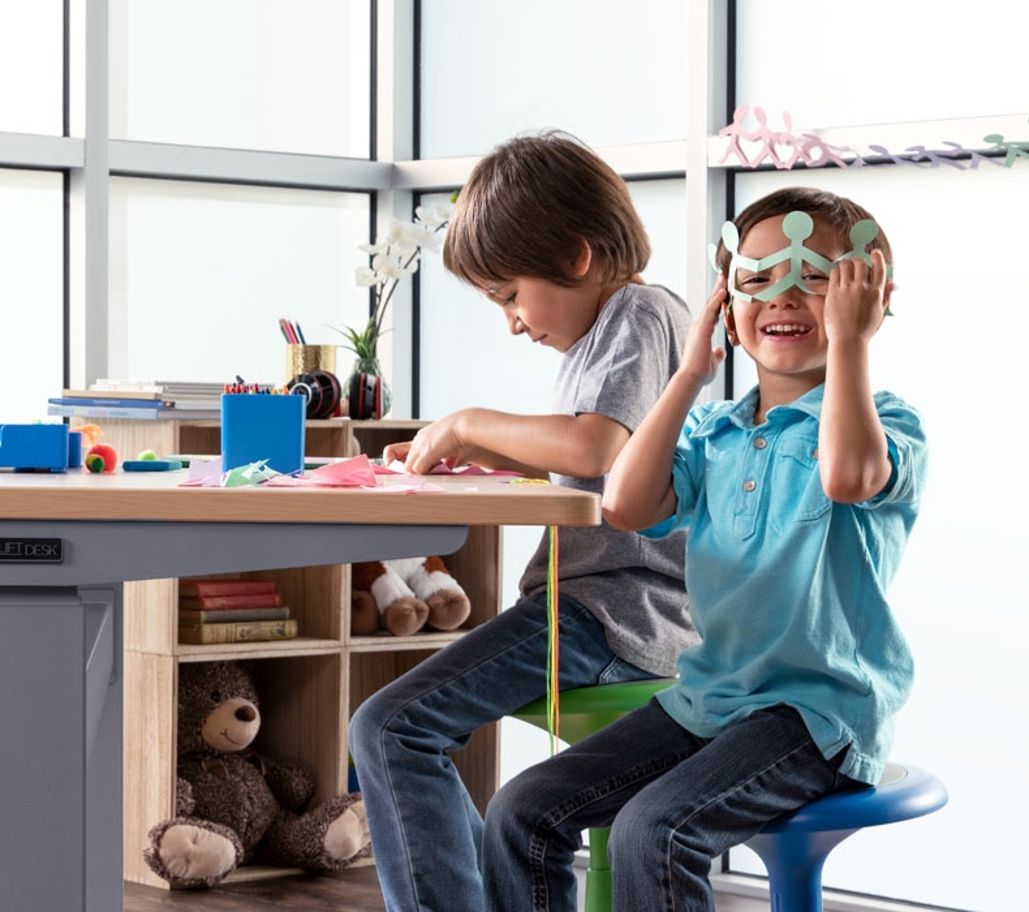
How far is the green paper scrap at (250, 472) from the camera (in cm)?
306.1
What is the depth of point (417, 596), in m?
4.629
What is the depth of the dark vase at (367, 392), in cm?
454.4
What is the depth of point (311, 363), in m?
4.561
